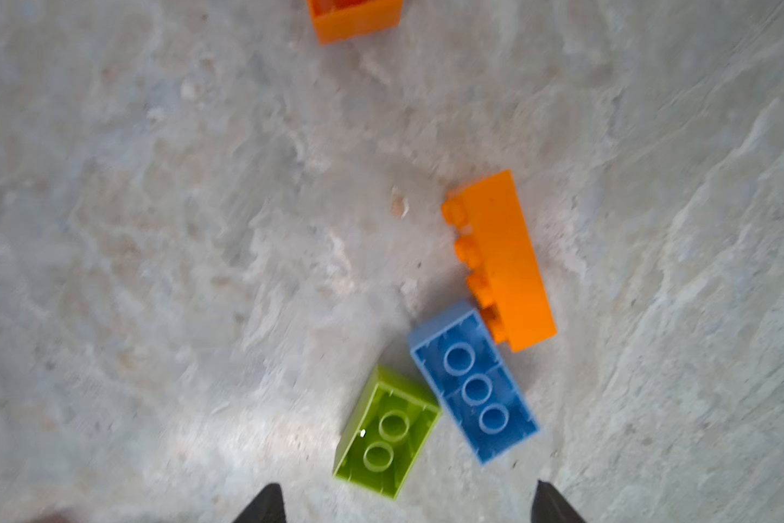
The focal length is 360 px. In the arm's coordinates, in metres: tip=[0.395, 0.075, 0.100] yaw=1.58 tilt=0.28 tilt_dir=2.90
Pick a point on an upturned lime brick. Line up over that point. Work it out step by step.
Upturned lime brick: at (387, 434)
Going straight down, the gripper lands at: (394, 380)
Error right in the picture ≈ -0.002 m
Error up in the picture ≈ -0.024 m
Picture right, in the arm's axes = (cos(yaw), sin(yaw)) = (cos(1.58), sin(1.58)) = (-0.009, 1.000)
Picture up, in the arm's axes = (-sin(yaw), cos(yaw)) = (-1.000, -0.009)
Move = error right × picture right + error up × picture up = -0.002 × (-0.009, 1.000) + (-0.024) × (-1.000, -0.009) = (0.024, -0.002) m
New position = tip + move = (0.395, 0.075) + (0.024, -0.002) = (0.419, 0.073) m
Distance to move = √(0.024² + (-0.002)²) = 0.024 m
Lined up to begin with (within 0.02 m)? 0.024 ≥ 0.02, so no
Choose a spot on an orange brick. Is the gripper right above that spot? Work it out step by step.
Orange brick: at (504, 262)
Going straight down, the gripper lands at: (394, 380)
Error right in the picture ≈ 0.042 m
Error up in the picture ≈ 0.051 m
Picture right, in the arm's axes = (cos(yaw), sin(yaw)) = (cos(1.58), sin(1.58)) = (-0.009, 1.000)
Picture up, in the arm's axes = (-sin(yaw), cos(yaw)) = (-1.000, -0.009)
Move = error right × picture right + error up × picture up = 0.042 × (-0.009, 1.000) + 0.051 × (-1.000, -0.009) = (-0.051, 0.042) m
New position = tip + move = (0.395, 0.075) + (-0.051, 0.042) = (0.344, 0.117) m
Distance to move = √((-0.051)² + 0.042²) = 0.066 m
Lined up (within 0.02 m)? 0.066 ≥ 0.02, so no
